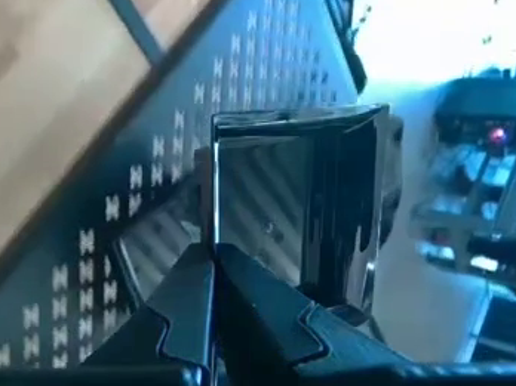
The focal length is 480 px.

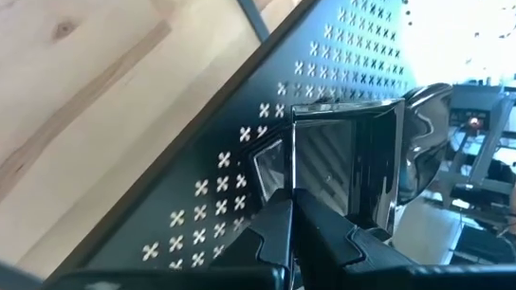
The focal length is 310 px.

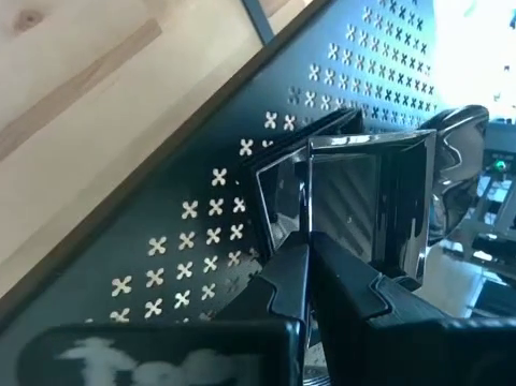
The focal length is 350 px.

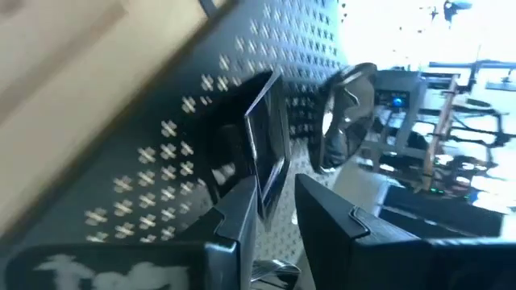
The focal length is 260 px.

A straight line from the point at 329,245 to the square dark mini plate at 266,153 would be 9.3 centimeters long.
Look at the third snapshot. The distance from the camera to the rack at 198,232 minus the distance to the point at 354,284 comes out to 5.7 centimeters.
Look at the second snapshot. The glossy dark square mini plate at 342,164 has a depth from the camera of 12.8 centimeters.
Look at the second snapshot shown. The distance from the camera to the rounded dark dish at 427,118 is 22.9 centimeters.
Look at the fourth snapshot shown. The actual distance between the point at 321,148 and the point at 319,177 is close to 5.6 centimeters.
